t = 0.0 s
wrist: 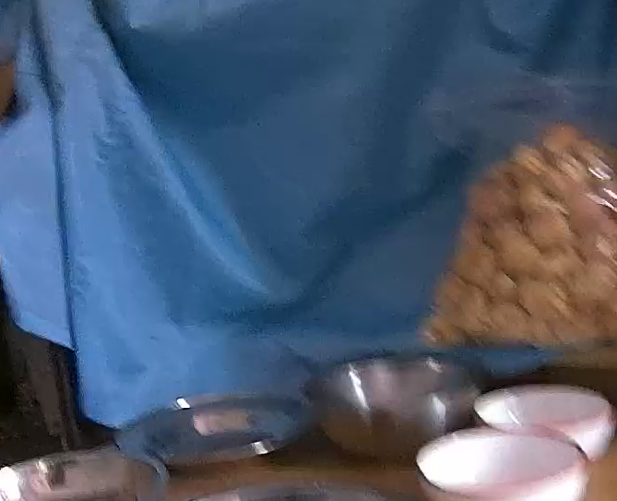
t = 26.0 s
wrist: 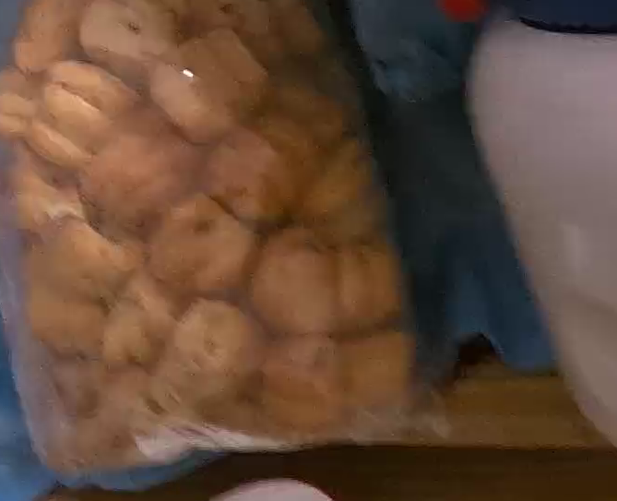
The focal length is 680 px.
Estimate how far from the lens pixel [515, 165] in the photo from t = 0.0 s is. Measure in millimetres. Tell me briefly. 453 mm from the camera.
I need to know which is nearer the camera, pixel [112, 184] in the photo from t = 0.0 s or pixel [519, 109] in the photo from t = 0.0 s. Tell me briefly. Looks like pixel [519, 109] in the photo from t = 0.0 s.
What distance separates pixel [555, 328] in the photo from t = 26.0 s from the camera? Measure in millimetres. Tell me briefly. Looks like 137 mm.
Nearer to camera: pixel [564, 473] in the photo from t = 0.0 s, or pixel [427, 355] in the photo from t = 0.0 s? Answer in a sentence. That would be pixel [564, 473] in the photo from t = 0.0 s.
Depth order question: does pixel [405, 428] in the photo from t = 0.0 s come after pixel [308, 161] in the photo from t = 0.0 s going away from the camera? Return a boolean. false
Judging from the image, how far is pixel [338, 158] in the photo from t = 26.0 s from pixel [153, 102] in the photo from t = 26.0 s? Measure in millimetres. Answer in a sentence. It's about 52 mm.
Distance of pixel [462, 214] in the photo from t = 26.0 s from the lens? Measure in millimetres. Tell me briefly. 190 mm or so.
